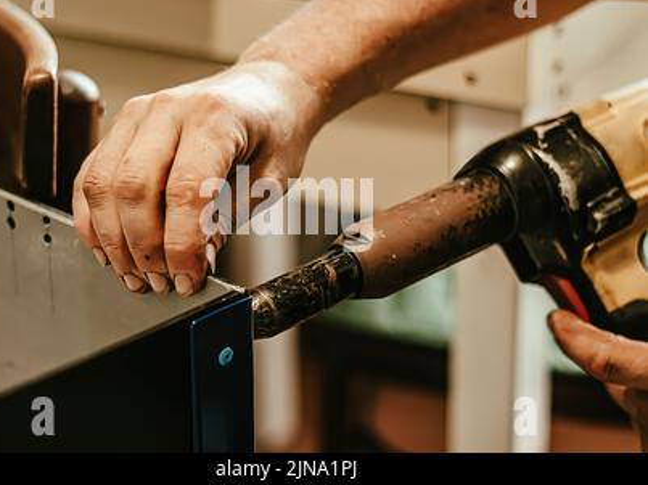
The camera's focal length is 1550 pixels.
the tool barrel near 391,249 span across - 3.8 cm
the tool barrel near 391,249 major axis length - 14.0 cm
